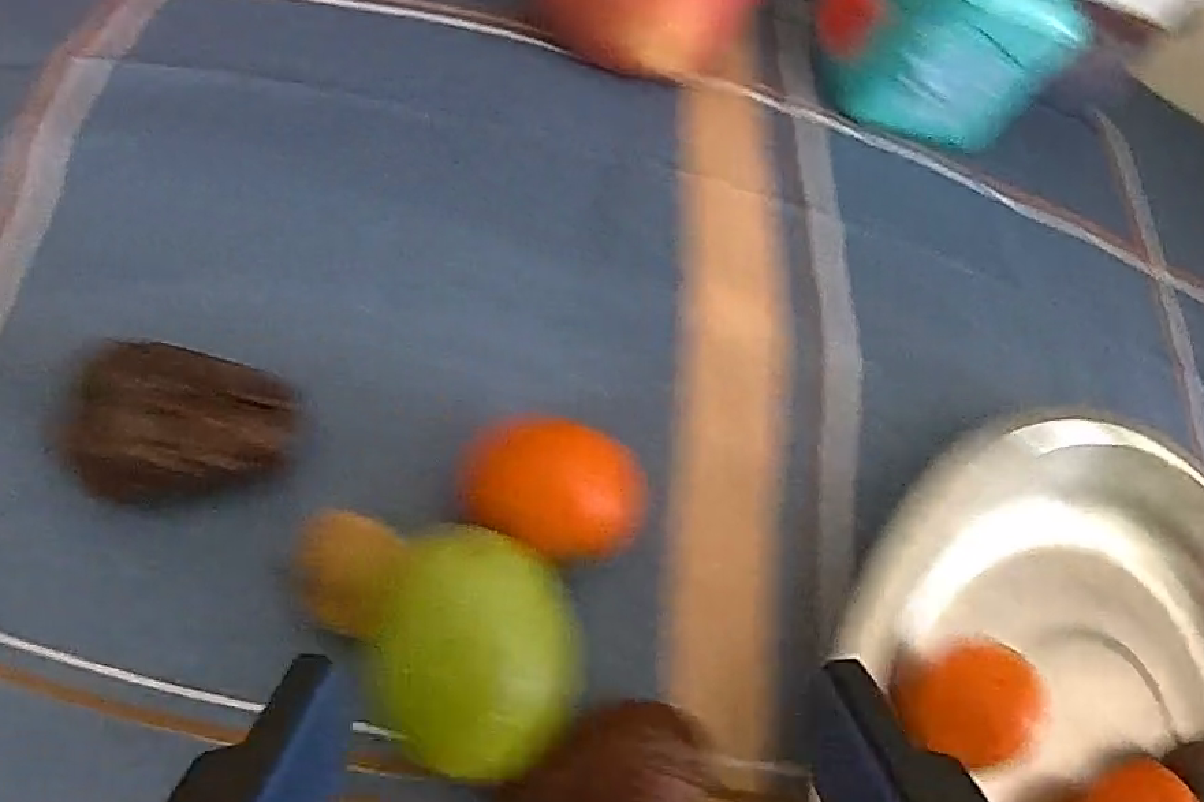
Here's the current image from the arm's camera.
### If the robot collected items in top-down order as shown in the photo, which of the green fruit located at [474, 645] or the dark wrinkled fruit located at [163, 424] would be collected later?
the green fruit

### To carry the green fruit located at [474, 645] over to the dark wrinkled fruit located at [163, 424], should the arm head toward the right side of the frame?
no

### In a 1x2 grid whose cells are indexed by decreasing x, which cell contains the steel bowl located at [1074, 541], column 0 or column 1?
column 0

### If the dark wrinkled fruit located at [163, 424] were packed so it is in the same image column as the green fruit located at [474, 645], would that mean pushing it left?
no

